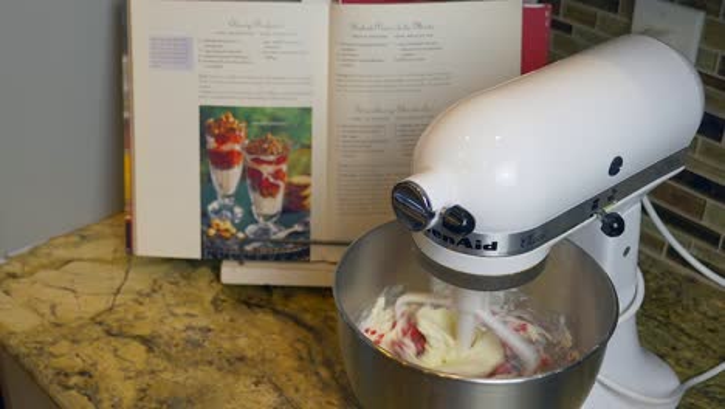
Range to the spot at pixel (x=699, y=213) in metres? 1.50 m.
Which one is more in the foreground, the spot at pixel (x=487, y=188) or the spot at pixel (x=292, y=262)? The spot at pixel (x=487, y=188).
What depth would a depth sensor at the camera report for the mixer bowl rim at (x=462, y=377) in metres? 1.19 m.
What's the depth to the mixer head at (x=547, y=160) in metres? 1.18 m.
distance camera the spot at pixel (x=264, y=307)
[metres] 1.49 m.
Give an estimate of the distance between the mixer head at (x=547, y=160) and the mixer bowl rim at (x=462, y=377). [metres] 0.19 m.
